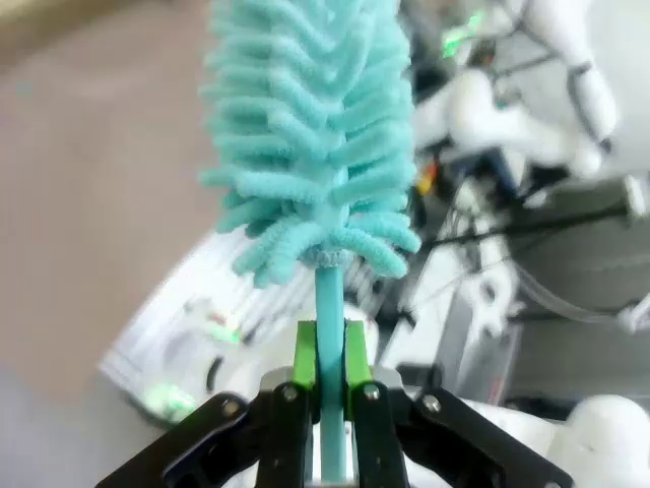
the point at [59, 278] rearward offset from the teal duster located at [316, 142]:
0.29 m.
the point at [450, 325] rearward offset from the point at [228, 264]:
0.33 m.
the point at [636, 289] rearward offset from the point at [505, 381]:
1.24 m.
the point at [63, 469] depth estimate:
0.55 m.
